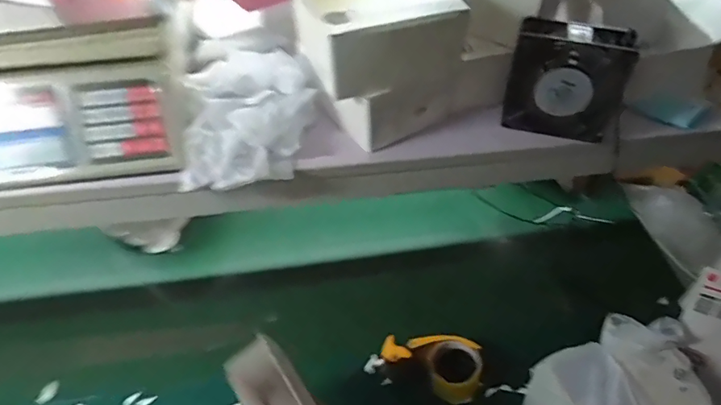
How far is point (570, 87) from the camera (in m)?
0.513
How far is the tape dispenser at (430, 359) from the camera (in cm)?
83.2
